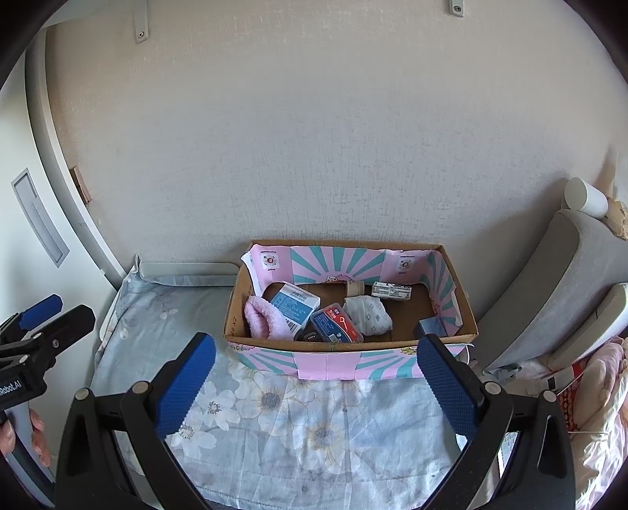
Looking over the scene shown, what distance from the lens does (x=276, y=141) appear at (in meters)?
0.271

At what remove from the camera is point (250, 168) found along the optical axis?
0.967ft

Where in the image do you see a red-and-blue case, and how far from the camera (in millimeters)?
(337, 324), 344 millimeters

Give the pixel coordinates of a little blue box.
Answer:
(430, 326)

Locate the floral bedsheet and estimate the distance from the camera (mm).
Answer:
(305, 423), 263 mm

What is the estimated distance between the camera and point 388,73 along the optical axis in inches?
7.99

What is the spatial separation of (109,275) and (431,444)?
0.681m

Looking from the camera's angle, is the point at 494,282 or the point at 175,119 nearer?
the point at 175,119

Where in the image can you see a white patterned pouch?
(368, 311)

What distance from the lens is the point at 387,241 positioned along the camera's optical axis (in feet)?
1.247

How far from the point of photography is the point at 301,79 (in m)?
0.215

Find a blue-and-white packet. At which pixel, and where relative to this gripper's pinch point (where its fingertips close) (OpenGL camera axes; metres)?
[294,302], offset (-0.025, -0.021, -0.234)

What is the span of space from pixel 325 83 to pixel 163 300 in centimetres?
45.2

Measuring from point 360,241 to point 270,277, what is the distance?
6.31 inches

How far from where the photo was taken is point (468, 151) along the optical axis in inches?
10.03

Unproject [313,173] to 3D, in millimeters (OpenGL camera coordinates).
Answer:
(3, 122, -303)

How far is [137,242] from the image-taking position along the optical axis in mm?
382

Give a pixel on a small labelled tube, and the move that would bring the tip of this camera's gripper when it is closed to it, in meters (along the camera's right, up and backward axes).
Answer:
[391, 290], offset (0.127, -0.005, -0.238)

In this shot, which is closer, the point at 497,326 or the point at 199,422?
the point at 199,422

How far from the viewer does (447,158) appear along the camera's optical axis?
0.269 m

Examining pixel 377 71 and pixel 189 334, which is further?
pixel 189 334

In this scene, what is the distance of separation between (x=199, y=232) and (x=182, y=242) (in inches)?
1.86

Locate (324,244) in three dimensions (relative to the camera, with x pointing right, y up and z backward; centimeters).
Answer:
(2.0, 3.2, -36.7)
